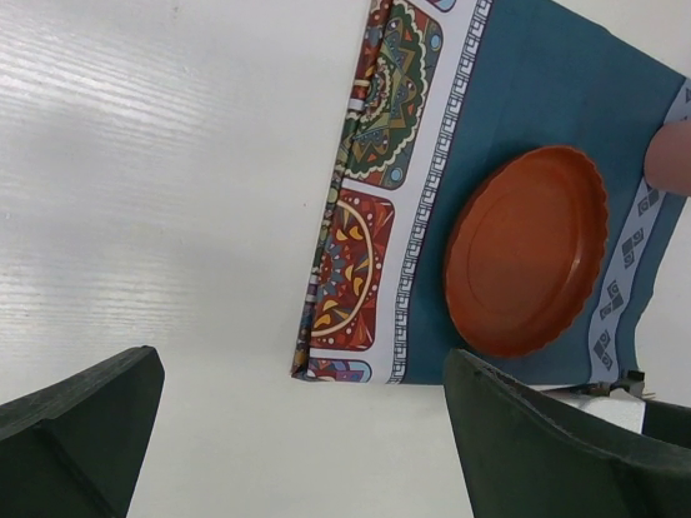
Suppose you drive the end effector forward by 51 centimetres. Would you still come up short of the red-orange plate @ (525, 248)? Reply YES or NO. -> NO
Please say distance from gripper finger tip until the teal placemat @ (510, 110). (in cm) Digits only. -> 30.3
how much do we shift the wrist sideways to center the fingers on the red-orange plate @ (525, 248)
(in cm) Digits only. Use signs: + is right. -> 17.8
